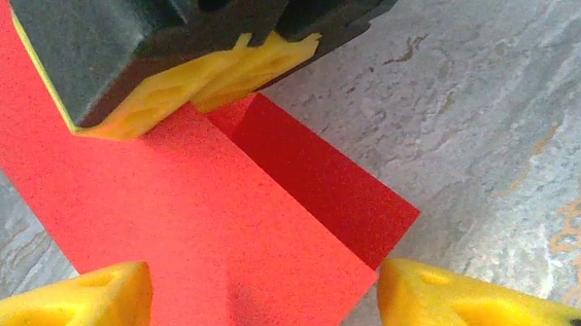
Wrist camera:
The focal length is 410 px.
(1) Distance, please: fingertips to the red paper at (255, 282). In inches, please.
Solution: 0.4 in from the fingertips.
